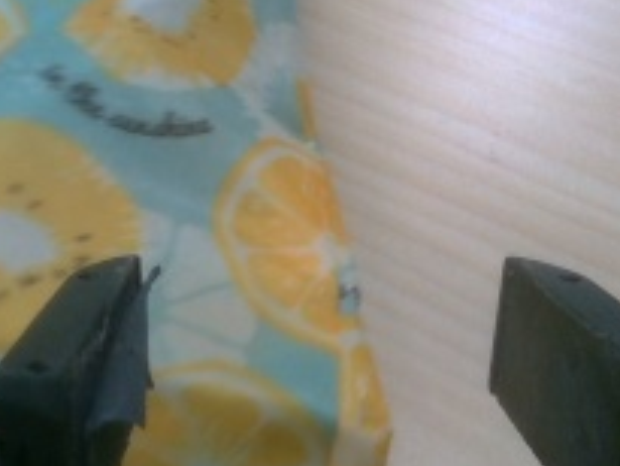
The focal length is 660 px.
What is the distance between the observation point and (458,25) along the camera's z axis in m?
0.251

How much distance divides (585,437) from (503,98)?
17.0cm

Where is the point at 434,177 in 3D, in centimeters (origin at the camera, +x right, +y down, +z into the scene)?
(3.9, -1.7, 21.2)

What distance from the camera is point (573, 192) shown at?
21.2 centimetres

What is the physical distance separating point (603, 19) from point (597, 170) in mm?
74

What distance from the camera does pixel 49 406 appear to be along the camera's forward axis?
0.214 ft

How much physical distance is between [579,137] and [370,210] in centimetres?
7.7

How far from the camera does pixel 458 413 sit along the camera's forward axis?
0.559 ft

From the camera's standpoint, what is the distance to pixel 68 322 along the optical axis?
0.077 metres

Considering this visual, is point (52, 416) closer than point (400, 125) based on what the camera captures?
Yes

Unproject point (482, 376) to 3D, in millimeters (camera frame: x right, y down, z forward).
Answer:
(45, 38, 176)

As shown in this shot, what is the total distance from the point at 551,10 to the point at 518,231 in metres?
0.105

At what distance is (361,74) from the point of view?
0.235m

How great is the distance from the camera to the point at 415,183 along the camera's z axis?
0.690 feet

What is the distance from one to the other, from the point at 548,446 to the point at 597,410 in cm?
1.2

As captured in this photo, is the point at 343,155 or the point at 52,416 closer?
the point at 52,416

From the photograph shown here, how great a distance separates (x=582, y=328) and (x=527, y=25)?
0.198 metres

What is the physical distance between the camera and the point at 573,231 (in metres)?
0.203

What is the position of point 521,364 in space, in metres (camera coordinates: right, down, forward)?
(0.030, 0.019, 0.096)

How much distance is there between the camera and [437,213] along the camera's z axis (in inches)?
8.05
